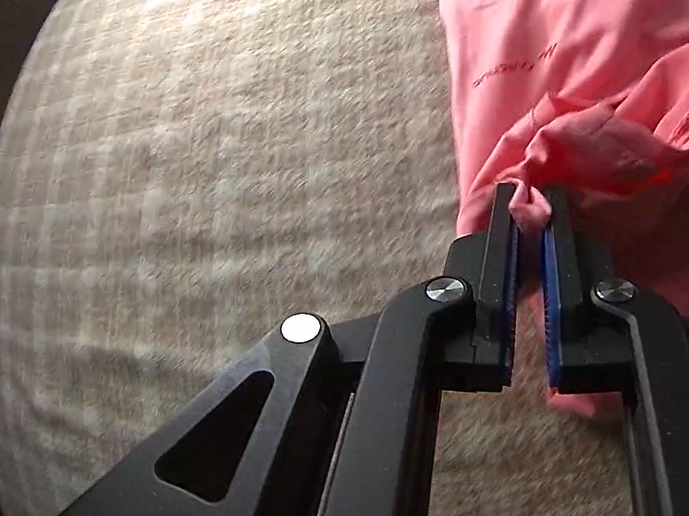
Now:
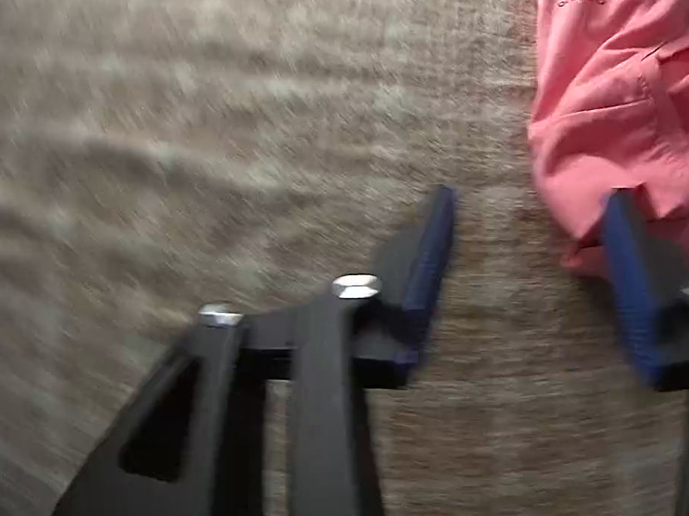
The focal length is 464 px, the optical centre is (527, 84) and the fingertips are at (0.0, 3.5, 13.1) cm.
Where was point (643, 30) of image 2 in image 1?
[582, 87]
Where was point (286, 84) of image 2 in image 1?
[226, 264]
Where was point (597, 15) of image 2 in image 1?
[525, 86]
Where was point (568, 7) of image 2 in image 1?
[484, 87]
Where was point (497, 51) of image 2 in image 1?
[427, 165]
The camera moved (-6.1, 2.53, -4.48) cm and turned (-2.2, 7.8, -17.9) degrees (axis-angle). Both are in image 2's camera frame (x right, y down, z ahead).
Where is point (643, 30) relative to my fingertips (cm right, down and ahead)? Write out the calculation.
Match in image 1: (582, 87)
Lens distortion: small
Without the rotation = (582, 87) rotated by (2.2, -7.8, 17.9) degrees = (519, 76)
Disparity in x = 519 − 643 = -124 px
Pixels from centre = 519 − 527 = -8 px
Depth = (focal length × move right − pixels from centre × move ahead) ÷ disparity = (464 × (-6.1) − (-8) × (-4.48)) ÷ (-124) = (-2830.4 − 35.84) ÷ (-124) = -2866.24 ÷ (-124) = 23.1 cm
Right of the camera = (x − centre x) × depth ÷ focal length = (643 − 527) × 23.1 ÷ 464 = 5.8 cm
Down from the camera = (y − centre y) × depth ÷ focal length = (30 − 84) × 23.1 ÷ 464 = -2.7 cm
From the fingertips = (right, down, depth) − fingertips = (5.8, -2.7, 23.1) − (0.0, 3.5, 13.1) = (5.8, -6.2, 10.0) cm
Would closing now pinch that exact spot? no
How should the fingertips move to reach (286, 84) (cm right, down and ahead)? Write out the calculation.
Match in image 1: (226, 264)
Lens distortion: too large to triangulate
Depth by eye ≈ 18.4 cm
Right of the camera ≈ -10.6 cm
Down from the camera ≈ 0.0 cm
From the fingertips = (right, down, depth) − fingertips = (-10.6, 0.0, 18.4) − (0.0, 3.5, 13.1) = (-10.6, -3.5, 5.3) cm
Would closing now pinch that exact spot? no
